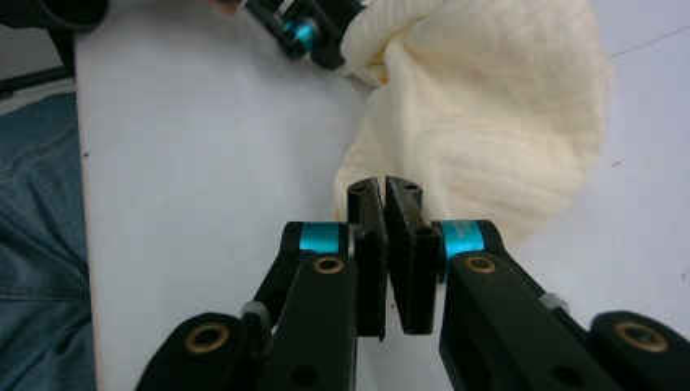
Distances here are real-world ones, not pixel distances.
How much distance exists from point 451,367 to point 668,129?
0.176 meters

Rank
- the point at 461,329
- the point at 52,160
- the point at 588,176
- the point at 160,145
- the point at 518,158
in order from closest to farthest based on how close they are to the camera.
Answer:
the point at 461,329
the point at 518,158
the point at 588,176
the point at 160,145
the point at 52,160

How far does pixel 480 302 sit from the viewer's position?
59 mm

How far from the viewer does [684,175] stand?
0.500 feet

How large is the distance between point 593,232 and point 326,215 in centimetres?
10.7

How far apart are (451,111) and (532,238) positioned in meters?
0.061

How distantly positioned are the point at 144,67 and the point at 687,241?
11.15 inches

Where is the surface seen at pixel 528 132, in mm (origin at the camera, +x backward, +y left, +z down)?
(-141, -74, -26)

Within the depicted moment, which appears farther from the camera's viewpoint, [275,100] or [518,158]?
[275,100]

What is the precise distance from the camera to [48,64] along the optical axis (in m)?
1.220

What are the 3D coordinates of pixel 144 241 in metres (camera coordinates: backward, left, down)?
(-0.147, 0.084, 0.019)

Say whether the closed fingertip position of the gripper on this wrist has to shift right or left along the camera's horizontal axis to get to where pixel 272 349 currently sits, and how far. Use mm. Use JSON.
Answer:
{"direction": "left", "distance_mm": 19}

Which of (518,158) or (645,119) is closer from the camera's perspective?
(518,158)

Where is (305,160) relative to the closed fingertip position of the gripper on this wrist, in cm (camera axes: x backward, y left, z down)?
(-5.3, 2.7, -2.5)

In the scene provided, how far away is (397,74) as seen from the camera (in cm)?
15.9

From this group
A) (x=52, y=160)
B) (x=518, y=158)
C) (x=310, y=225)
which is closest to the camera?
(x=310, y=225)

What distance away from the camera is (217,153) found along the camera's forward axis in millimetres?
171

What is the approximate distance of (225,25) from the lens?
0.768 feet

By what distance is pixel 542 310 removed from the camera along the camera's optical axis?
5.7 cm

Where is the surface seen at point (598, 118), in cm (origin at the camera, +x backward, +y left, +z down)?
(-13.3, -9.7, -3.0)

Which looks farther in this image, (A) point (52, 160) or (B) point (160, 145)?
(A) point (52, 160)

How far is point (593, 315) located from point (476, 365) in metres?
0.090

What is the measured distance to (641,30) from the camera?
208 millimetres

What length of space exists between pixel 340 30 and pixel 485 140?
93 mm

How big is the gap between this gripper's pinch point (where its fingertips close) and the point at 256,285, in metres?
0.053

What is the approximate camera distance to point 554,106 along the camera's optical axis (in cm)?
13.6

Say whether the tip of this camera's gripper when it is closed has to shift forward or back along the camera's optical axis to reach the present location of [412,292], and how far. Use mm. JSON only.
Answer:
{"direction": "back", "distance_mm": 33}
